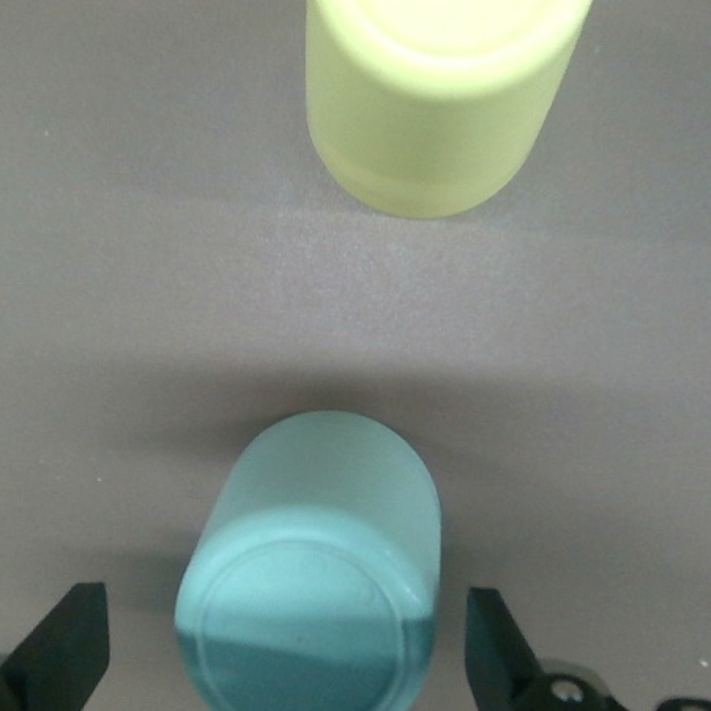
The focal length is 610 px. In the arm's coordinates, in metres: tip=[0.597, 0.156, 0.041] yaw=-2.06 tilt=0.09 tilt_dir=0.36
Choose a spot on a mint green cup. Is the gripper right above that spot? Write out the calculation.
Mint green cup: pixel (309, 587)
Going straight down, the gripper lands at: (293, 602)
Gap right in the image: about 0.009 m
Gap up in the image: about 0.019 m
Image right, in the arm's axes = (cos(yaw), sin(yaw)) = (cos(-2.06), sin(-2.06)) = (-0.470, -0.883)
Image up, in the arm's axes = (-sin(yaw), cos(yaw)) = (0.883, -0.470)
Move = gap right * image right + gap up * image up = 0.009 * (-0.470, -0.883) + 0.019 * (0.883, -0.470) = (0.013, -0.017) m
New position = tip + move = (0.597, 0.156) + (0.013, -0.017) = (0.610, 0.139) m
Length of the move = sqrt(0.013^2 + (-0.017)^2) = 0.021 m
Lined up (within 0.02 m)? 0.021 >= 0.02, so no
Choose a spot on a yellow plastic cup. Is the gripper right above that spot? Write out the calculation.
Yellow plastic cup: pixel (429, 93)
Going straight down, the gripper lands at: (293, 602)
Gap right in the image: about 0.035 m
Gap up in the image: about 0.118 m
Image right, in the arm's axes = (cos(yaw), sin(yaw)) = (cos(-2.06), sin(-2.06)) = (-0.470, -0.883)
Image up, in the arm's axes = (-sin(yaw), cos(yaw)) = (0.883, -0.470)
Move = gap right * image right + gap up * image up = 0.035 * (-0.470, -0.883) + 0.118 * (0.883, -0.470) = (0.088, -0.086) m
New position = tip + move = (0.597, 0.156) + (0.088, -0.086) = (0.685, 0.070) m
Length of the move = sqrt(0.088^2 + (-0.086)^2) = 0.123 m
Lined up (within 0.02 m)? 0.123 >= 0.02, so no
